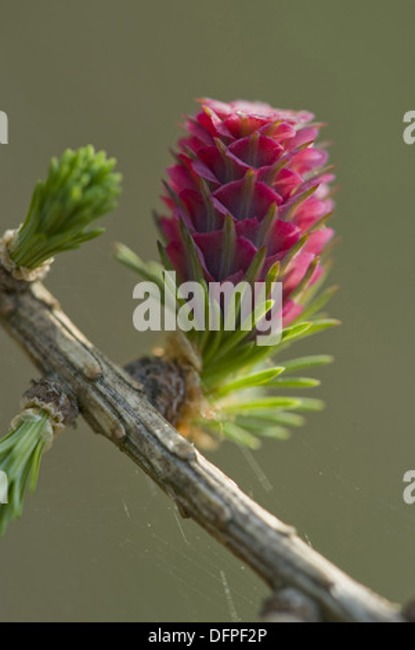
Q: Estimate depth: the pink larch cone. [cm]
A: About 6.5 centimetres
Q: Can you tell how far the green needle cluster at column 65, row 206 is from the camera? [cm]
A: About 6.3 centimetres
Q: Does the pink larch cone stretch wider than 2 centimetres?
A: Nope
